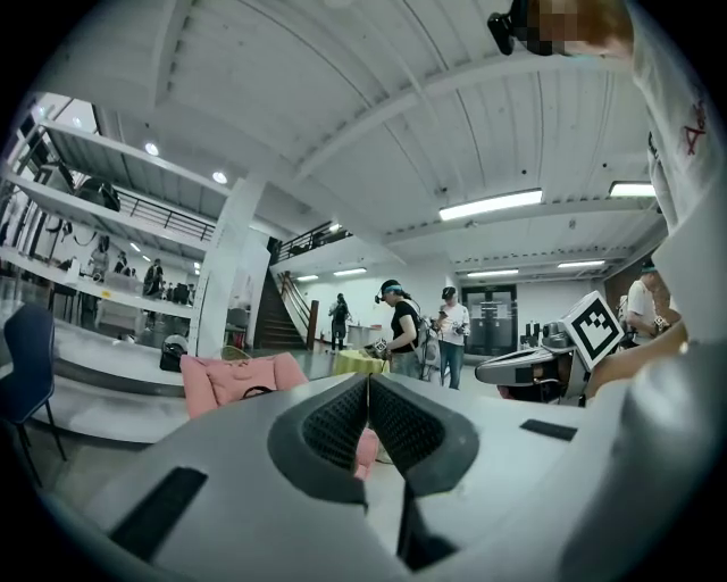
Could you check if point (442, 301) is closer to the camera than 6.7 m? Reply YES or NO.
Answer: YES
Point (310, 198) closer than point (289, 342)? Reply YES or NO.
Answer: YES
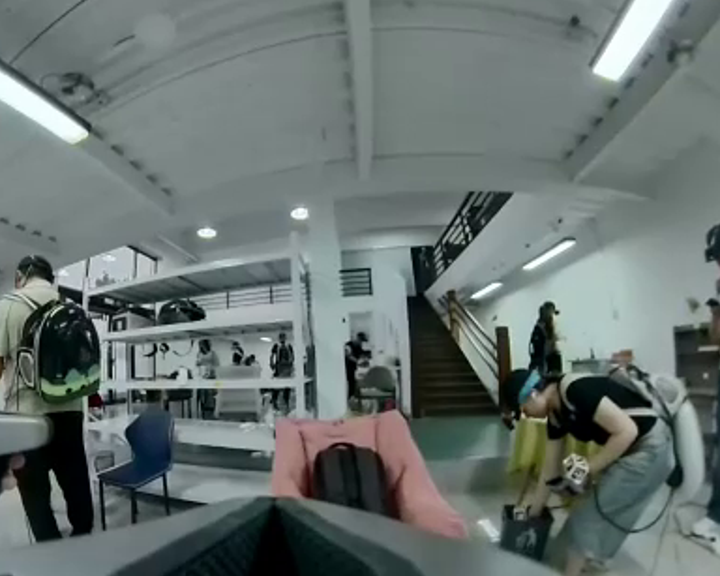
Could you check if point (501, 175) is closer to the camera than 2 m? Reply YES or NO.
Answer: NO
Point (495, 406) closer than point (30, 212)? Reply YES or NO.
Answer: NO
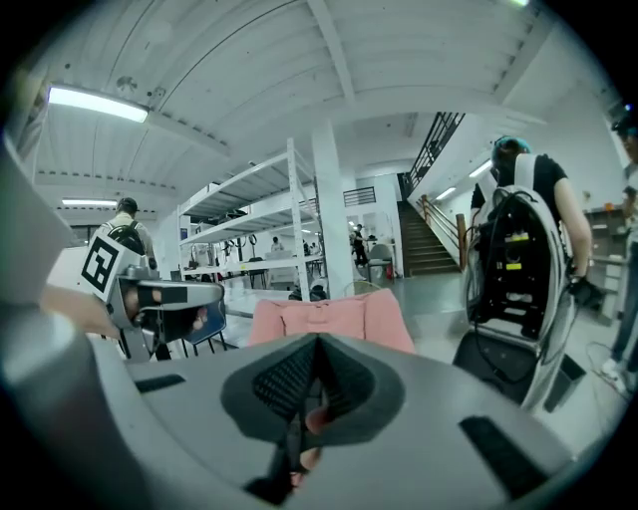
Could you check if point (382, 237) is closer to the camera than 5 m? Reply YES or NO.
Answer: YES
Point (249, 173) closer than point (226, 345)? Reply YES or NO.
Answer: YES
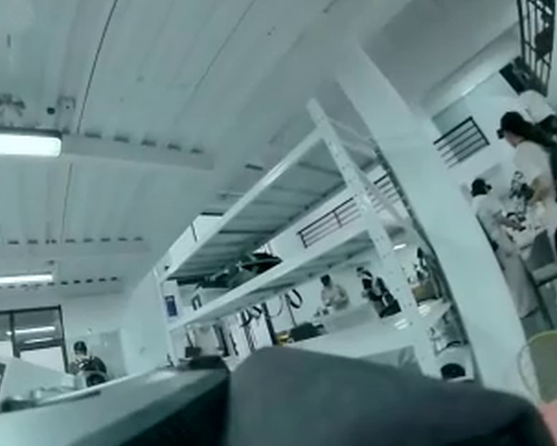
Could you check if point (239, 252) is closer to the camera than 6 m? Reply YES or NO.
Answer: YES
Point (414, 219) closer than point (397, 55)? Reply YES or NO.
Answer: YES
